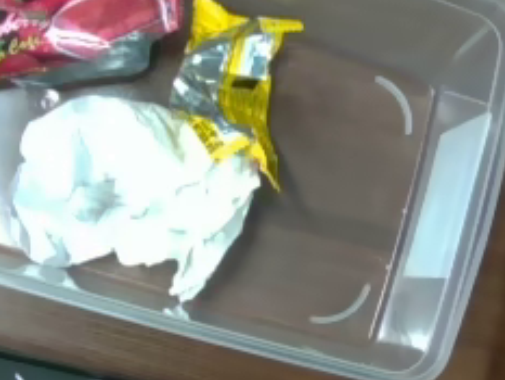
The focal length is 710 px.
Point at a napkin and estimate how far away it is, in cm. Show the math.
Pixel: (131, 194)
Edges: (18, 170), (245, 219)
Apparent size = sqrt((245 - 18)^2 + (219 - 170)^2) = 232 px
Real size ≈ 11.5 cm
Distance = focal length * real size / apparent size = 710 * 11.5 / 232 = 35.2 cm
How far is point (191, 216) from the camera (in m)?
0.355
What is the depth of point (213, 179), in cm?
35.3
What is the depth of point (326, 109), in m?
0.406
